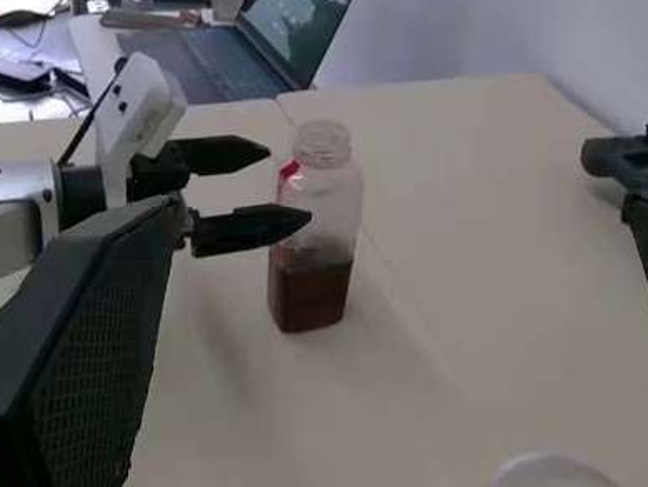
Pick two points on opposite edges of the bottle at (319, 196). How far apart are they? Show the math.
True size ≈ 16.3 cm
Edge pixels: (304, 331), (329, 121)
Size in the image = √((329 − 304)² + (331 − 121)²) = 211 px
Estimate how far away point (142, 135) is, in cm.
36.3
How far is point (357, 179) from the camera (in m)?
0.469
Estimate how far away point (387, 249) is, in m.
0.600
